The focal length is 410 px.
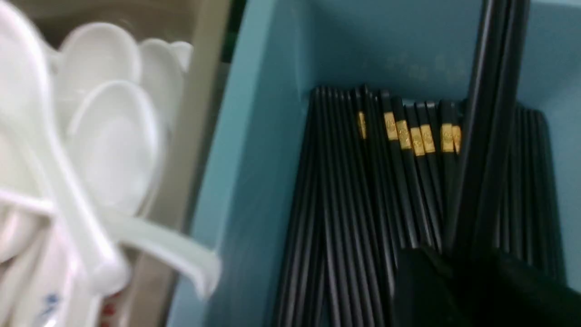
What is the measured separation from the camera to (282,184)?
0.839 ft

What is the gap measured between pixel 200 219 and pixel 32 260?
0.070 metres

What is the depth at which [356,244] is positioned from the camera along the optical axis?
249 millimetres

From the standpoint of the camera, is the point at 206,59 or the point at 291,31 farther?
the point at 291,31

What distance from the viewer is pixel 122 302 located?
171 millimetres

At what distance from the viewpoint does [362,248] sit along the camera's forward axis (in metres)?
0.248

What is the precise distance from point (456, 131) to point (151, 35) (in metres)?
0.218

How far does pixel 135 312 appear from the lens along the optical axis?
0.545 ft

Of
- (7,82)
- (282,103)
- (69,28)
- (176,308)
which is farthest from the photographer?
(69,28)

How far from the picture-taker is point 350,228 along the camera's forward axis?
25.3cm

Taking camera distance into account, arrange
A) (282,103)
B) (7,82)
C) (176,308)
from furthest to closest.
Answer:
1. (282,103)
2. (7,82)
3. (176,308)

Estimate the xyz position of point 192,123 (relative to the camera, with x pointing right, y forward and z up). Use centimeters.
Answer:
(-5.2, 20.0, 2.3)

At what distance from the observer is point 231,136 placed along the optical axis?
0.196 m

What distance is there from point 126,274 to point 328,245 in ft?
0.395

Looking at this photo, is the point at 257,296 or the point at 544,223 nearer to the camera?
the point at 257,296

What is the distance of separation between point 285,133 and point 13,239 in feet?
0.485

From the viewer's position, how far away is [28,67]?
198 mm

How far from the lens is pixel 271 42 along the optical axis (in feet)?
0.740

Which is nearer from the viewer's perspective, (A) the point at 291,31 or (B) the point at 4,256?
(B) the point at 4,256

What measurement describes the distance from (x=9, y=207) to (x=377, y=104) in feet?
0.723

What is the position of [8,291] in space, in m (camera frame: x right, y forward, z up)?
(-0.122, 0.173, -0.051)

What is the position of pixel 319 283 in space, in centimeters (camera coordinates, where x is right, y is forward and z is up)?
(0.5, 9.3, -2.5)

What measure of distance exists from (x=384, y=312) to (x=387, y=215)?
58mm
